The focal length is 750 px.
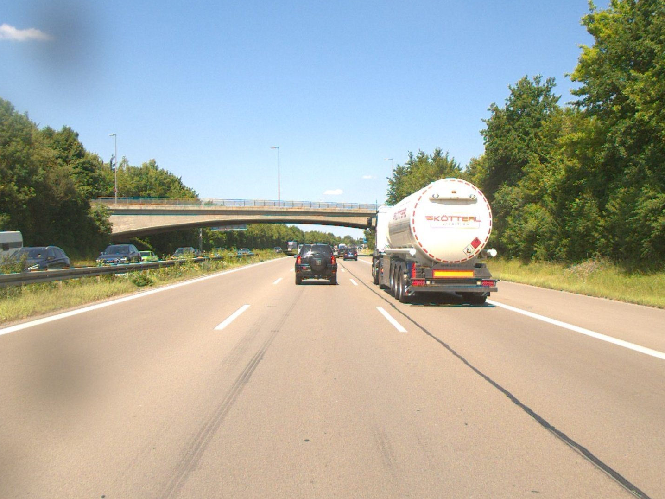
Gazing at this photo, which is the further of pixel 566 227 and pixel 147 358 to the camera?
pixel 566 227

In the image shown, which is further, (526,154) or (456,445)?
(526,154)

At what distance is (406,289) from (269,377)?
41.8 feet

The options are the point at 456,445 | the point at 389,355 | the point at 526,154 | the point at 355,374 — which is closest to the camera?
the point at 456,445

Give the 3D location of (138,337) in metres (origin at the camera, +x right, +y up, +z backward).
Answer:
(-3.24, -1.40, -12.54)

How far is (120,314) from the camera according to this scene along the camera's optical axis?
1666cm

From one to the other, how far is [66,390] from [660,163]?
31364mm

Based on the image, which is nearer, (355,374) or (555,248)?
(355,374)

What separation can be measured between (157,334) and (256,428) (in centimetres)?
712

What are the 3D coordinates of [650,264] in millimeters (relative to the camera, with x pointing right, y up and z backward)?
(13743, -602, -32314)

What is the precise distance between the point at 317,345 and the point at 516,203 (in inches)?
1778

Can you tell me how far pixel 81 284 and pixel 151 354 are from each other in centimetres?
1402

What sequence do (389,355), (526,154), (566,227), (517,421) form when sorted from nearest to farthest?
(517,421) → (389,355) → (566,227) → (526,154)

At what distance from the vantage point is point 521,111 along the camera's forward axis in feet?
181

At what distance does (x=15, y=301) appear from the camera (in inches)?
673

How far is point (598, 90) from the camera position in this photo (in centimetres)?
3541

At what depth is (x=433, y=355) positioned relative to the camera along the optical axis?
422 inches

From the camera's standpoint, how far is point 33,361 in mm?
9771

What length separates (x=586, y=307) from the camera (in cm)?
2014

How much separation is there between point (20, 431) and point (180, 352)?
470cm

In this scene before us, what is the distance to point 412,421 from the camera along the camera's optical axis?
6.56 m

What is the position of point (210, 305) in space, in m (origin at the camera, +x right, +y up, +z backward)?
(-3.13, -1.37, -19.23)

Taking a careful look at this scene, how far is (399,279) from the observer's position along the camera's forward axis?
22.8 metres
